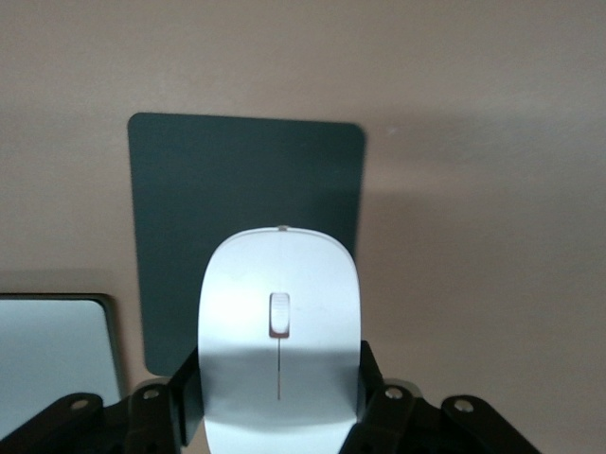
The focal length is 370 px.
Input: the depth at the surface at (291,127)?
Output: 24.4cm or so.
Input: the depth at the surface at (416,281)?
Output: 27.3cm or so.
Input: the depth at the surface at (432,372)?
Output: 29.4cm or so.
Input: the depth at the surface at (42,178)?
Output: 25.5cm or so.
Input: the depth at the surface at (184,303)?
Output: 27.9cm or so.
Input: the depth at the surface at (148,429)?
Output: 9.0cm or so.
